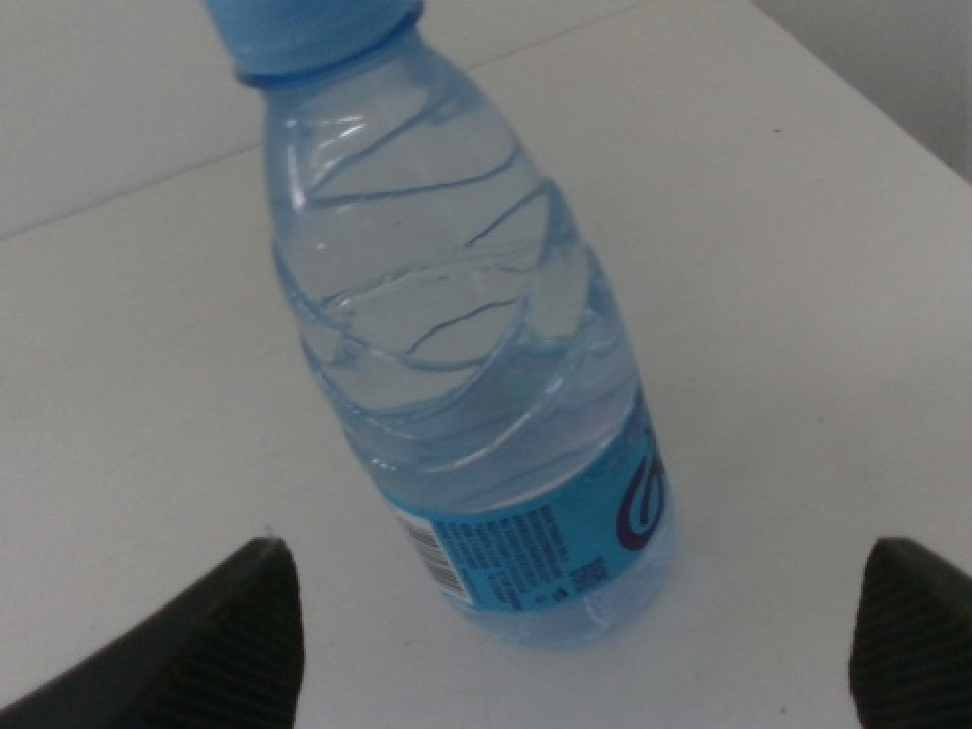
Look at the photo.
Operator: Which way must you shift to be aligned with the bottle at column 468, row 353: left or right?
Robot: Left.
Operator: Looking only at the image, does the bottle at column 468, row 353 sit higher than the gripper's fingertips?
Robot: Yes.
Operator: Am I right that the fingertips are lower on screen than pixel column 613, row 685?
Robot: No.
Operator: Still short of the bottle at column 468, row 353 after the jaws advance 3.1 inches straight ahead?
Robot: No.
